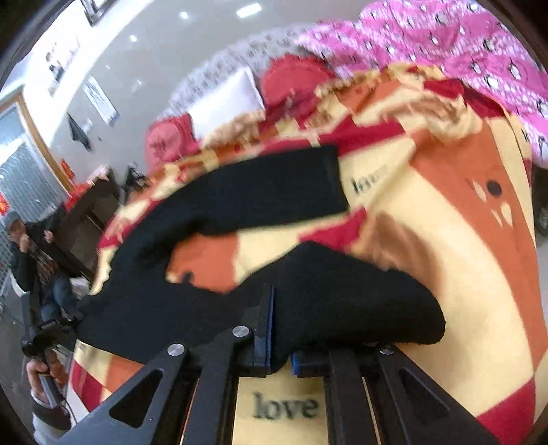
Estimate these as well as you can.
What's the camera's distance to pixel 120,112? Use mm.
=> 1043 millimeters
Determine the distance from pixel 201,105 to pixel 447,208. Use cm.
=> 95.3 centimeters
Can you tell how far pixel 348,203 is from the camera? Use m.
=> 0.232 meters
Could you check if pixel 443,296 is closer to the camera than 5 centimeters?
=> No
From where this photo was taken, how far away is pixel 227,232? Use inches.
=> 11.5 inches
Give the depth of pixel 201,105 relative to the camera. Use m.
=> 0.759 meters
